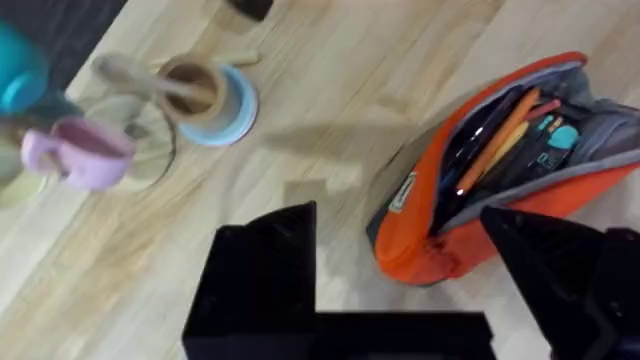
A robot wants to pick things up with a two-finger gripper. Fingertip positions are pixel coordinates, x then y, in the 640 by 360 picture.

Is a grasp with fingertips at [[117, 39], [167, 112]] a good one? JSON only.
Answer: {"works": true}

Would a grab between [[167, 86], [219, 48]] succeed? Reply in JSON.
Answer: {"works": false, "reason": "finger_hits_object"}

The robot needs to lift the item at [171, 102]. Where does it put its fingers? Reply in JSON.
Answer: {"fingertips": [[111, 93], [200, 34]]}

